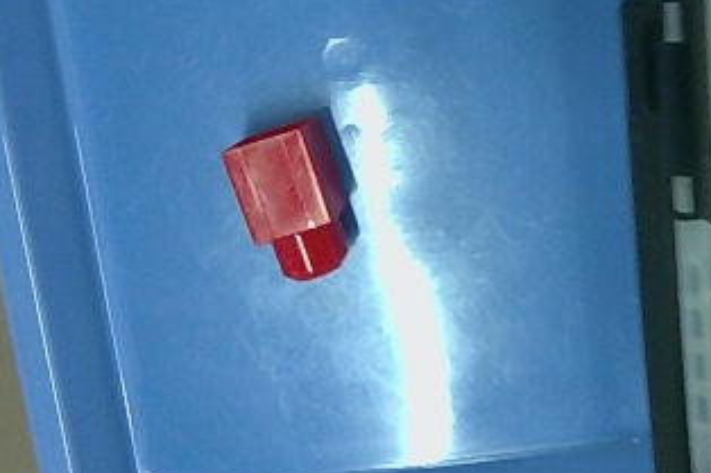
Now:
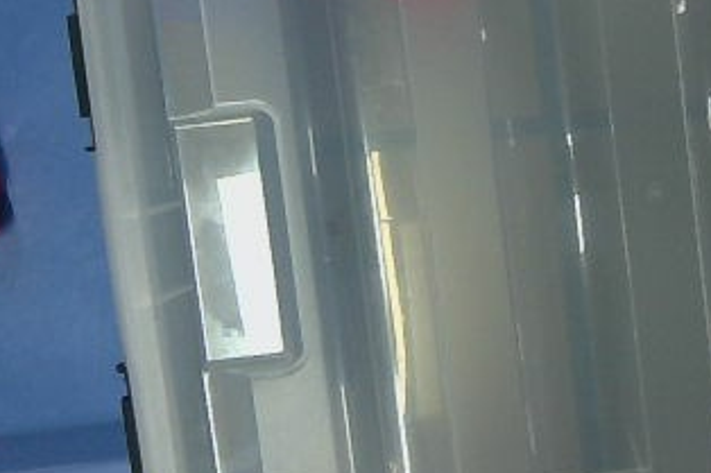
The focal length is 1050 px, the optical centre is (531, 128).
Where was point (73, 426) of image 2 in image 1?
out of view
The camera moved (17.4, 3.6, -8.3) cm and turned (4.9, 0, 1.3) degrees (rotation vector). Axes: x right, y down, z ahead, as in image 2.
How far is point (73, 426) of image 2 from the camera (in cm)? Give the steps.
In image 1: out of view, so can't triangulate
Estimated depth ≈ 49.1 cm
